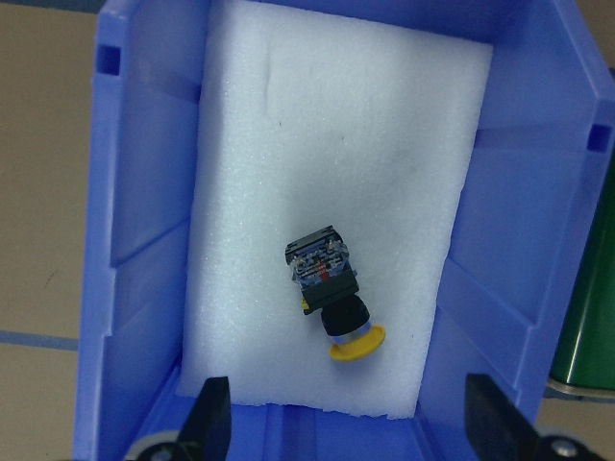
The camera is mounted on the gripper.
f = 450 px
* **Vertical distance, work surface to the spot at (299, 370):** 3.1 centimetres
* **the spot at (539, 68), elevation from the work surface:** 9.2 centimetres
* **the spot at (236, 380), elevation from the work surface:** 3.2 centimetres
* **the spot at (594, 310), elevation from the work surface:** 7.1 centimetres
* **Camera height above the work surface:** 31.4 centimetres
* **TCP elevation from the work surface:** 16.8 centimetres
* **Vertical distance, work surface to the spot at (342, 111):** 3.1 centimetres
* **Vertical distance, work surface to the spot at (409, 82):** 3.1 centimetres
